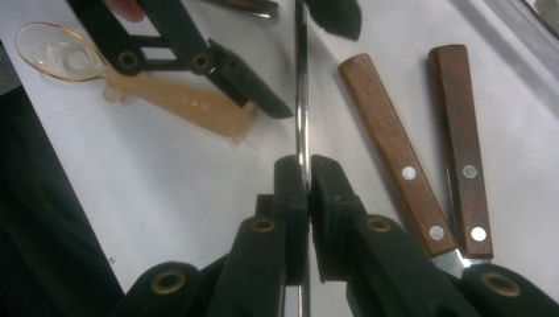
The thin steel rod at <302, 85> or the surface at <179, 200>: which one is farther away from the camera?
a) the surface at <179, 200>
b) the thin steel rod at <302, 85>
a)
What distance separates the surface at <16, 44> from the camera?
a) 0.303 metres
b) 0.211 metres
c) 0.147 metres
c)
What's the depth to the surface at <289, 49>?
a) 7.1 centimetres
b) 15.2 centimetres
b)
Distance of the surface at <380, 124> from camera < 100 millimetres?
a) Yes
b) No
b)
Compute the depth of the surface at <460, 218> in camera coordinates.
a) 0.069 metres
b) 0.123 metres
b)
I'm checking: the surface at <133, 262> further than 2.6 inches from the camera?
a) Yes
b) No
a)
